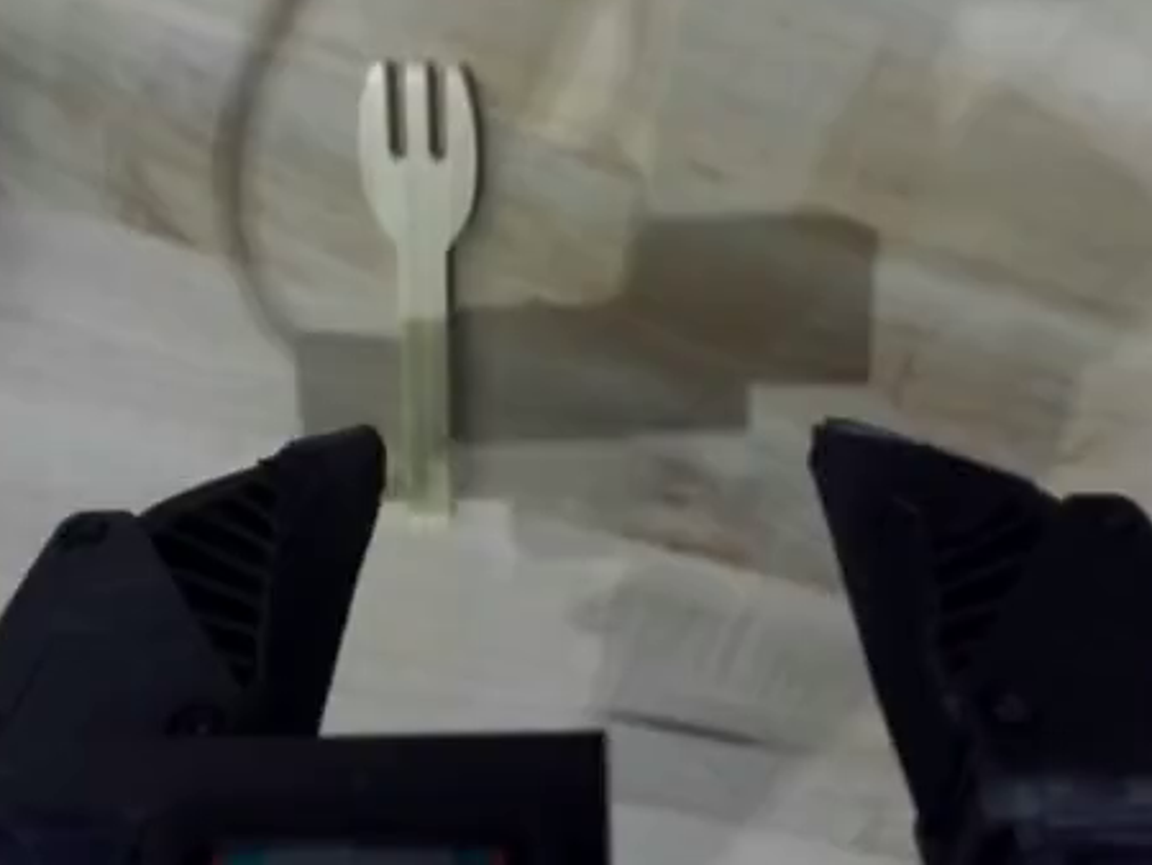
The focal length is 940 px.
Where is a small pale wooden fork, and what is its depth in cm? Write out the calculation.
Location: (418, 226)
Endpoints: (419, 62), (419, 515)
Size in the image = 515 - 62 = 453 px
Real size: about 11.2 cm
Depth = focal length * real size / size in the image = 940 * 11.2 / 453 = 23.2 cm
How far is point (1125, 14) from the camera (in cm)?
20.0
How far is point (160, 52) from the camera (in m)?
0.197
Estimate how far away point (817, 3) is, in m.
0.197
